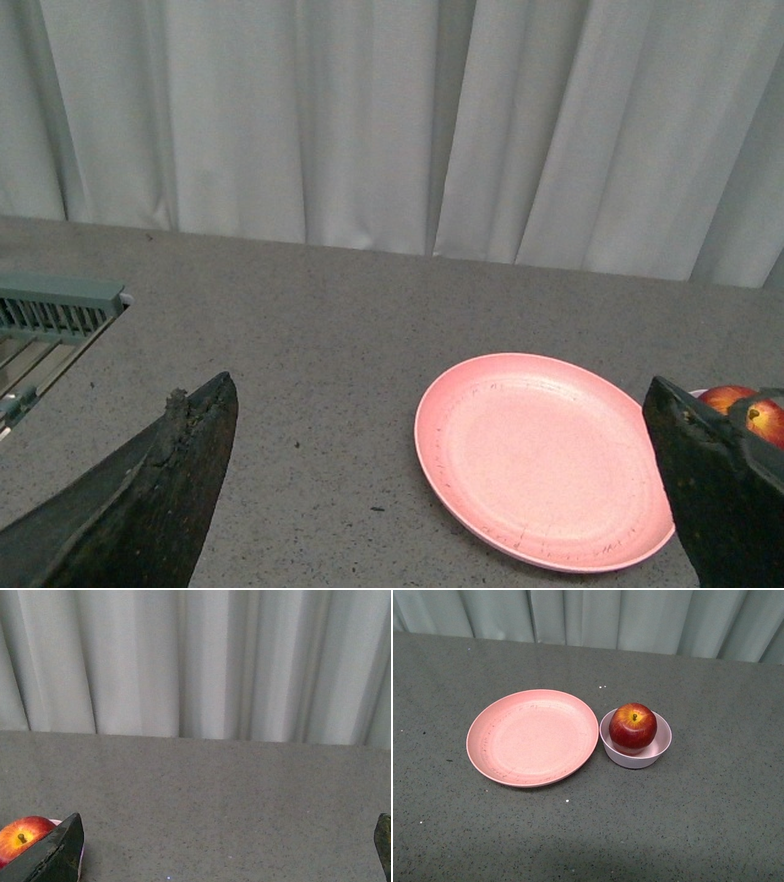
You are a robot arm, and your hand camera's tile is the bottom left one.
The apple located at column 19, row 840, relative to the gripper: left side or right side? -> Left
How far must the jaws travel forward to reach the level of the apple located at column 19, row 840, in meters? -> 0.189 metres
